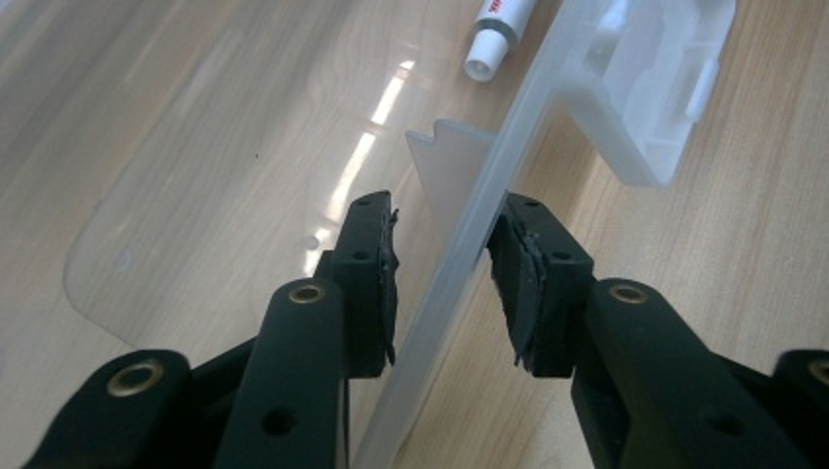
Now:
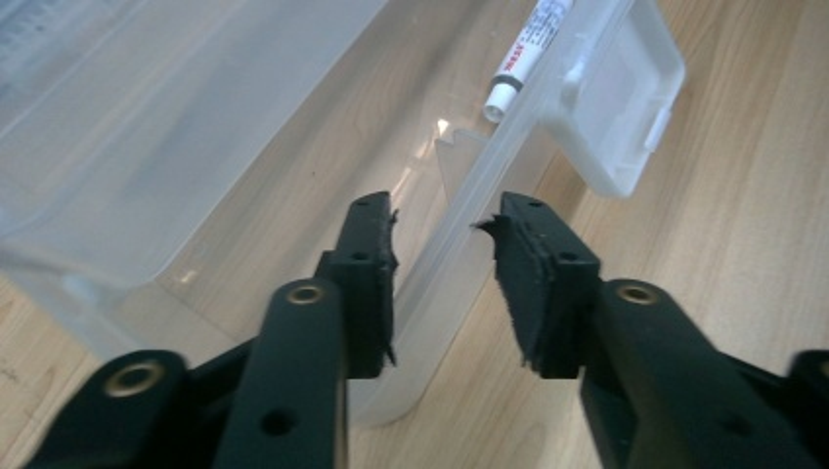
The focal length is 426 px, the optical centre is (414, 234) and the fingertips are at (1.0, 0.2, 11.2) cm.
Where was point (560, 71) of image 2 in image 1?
[590, 14]
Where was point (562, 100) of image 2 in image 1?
[589, 59]
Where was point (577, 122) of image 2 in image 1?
[608, 89]
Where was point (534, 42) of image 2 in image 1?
out of view
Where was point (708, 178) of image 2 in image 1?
[740, 140]
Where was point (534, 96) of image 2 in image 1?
[552, 55]
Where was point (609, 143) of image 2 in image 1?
[635, 109]
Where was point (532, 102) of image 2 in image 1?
[549, 64]
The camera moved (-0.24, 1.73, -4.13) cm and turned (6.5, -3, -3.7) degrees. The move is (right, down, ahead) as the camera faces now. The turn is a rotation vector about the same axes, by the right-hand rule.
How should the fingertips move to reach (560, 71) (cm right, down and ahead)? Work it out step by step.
Match in image 1: (590, 14)
Lens distortion: small
With the camera's turn undone = (590, 14) rotated by (-6.5, 3, 3.7) degrees = (619, 80)
Shift in x = 619 − 560 = 59 px
Pixels from centre = 619 − 414 = 205 px
Depth = (focal length × move right − pixels from centre × move ahead) ÷ shift = (426 × (-0.24) − 205 × (-4.13)) ÷ 59 = (-102.24 − (-846.65)) ÷ 59 = 744.41 ÷ 59 = 12.6 cm
Right of the camera = (x − centre x) × depth ÷ focal length = (560 − 414) × 12.6 ÷ 426 = 4.3 cm
Down from the camera = (y − centre y) × depth ÷ focal length = (71 − 234) × 12.6 ÷ 426 = -4.8 cm
From the fingertips = (right, down, depth) − fingertips = (4.3, -4.8, 12.6) − (1.0, 0.2, 11.2) = (3.3, -5.0, 1.4) cm
Would closing now pinch that exact spot? no
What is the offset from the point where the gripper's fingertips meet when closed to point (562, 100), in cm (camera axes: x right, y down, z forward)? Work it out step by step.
Match in image 1: (589, 59)
Lens distortion: small
With the camera's turn undone = (589, 59) rotated by (-6.5, 3, 3.7) degrees = (618, 122)
Shift in x = 618 − 562 = 56 px
Pixels from centre = 618 − 414 = 204 px
Depth = (focal length × move right − pixels from centre × move ahead) ÷ shift = (426 × (-0.24) − 204 × (-4.13)) ÷ 56 = (-102.24 − (-842.52)) ÷ 56 = 740.28 ÷ 56 = 13.2 cm
Right of the camera = (x − centre x) × depth ÷ focal length = (562 − 414) × 13.2 ÷ 426 = 4.6 cm
Down from the camera = (y − centre y) × depth ÷ focal length = (100 − 234) × 13.2 ÷ 426 = -4.2 cm
From the fingertips = (right, down, depth) − fingertips = (4.6, -4.2, 13.2) − (1.0, 0.2, 11.2) = (3.6, -4.4, 2.0) cm
Would closing now pinch that exact spot? no
